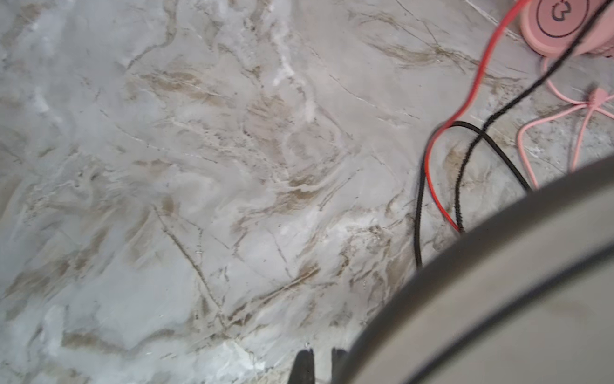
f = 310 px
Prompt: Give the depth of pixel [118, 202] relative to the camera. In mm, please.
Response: 254 mm

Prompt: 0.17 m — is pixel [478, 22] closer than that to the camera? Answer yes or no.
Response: no

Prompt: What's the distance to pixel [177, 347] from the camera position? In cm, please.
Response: 23.2 cm

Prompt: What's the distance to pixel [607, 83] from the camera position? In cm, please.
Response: 37.8 cm

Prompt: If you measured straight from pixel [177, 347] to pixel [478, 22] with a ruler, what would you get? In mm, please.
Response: 446 mm

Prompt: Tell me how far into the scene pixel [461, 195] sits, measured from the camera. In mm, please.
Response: 301 mm

